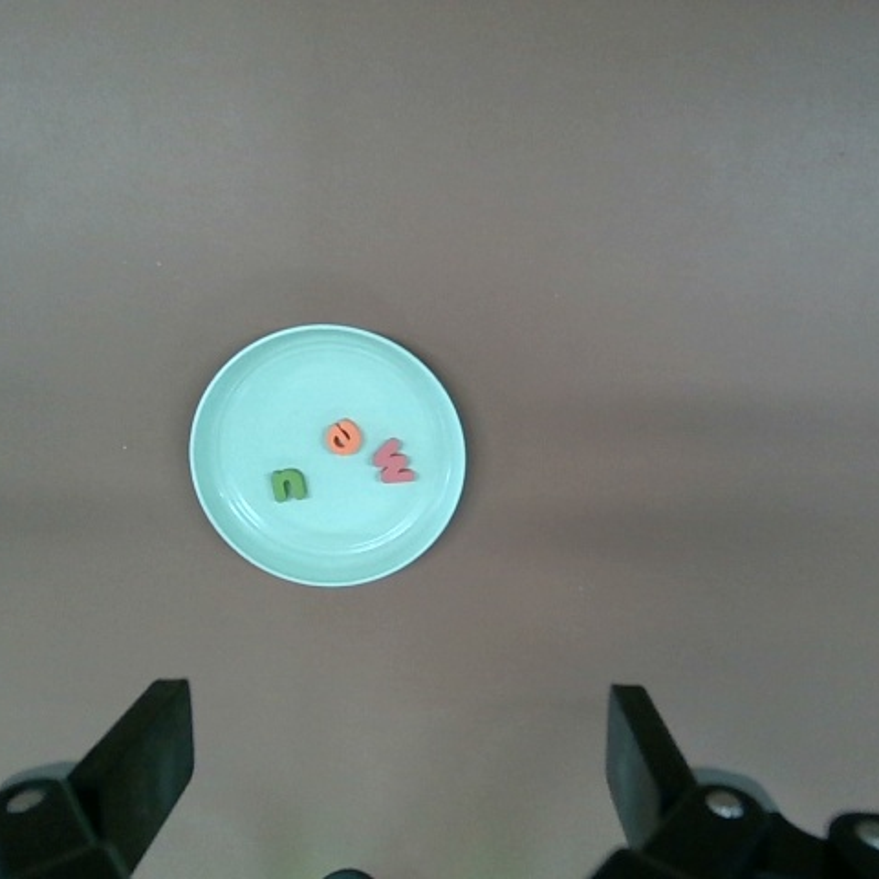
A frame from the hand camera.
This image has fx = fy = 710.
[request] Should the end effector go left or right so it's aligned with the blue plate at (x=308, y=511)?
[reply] left
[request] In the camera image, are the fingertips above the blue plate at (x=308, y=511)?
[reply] no
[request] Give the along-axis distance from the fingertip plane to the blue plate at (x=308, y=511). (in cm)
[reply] approx. 37.8 centimeters
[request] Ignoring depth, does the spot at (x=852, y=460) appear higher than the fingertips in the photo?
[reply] yes
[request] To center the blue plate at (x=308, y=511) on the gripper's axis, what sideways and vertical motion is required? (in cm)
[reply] left: 9.6 centimeters, down: 3.7 centimeters
